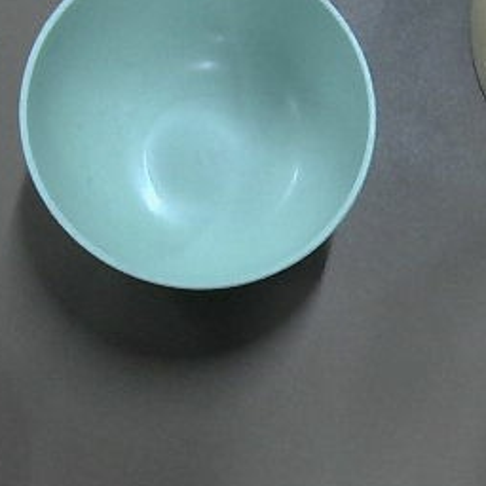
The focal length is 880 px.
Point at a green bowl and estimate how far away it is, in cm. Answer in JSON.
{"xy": [198, 111], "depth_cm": 38.0}
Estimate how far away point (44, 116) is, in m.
0.340
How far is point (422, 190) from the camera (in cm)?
39.4
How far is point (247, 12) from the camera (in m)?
0.358
